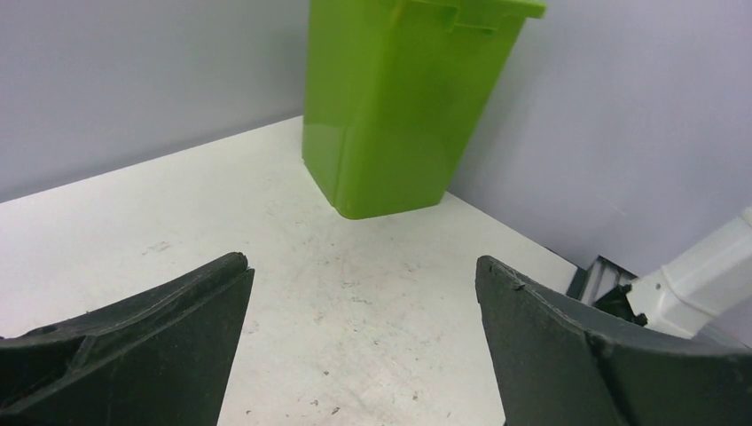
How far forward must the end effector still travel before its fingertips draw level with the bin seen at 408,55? 396mm
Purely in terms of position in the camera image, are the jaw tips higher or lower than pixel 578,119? lower
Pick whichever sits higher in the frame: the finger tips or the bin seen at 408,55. the bin seen at 408,55
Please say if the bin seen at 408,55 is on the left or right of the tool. right
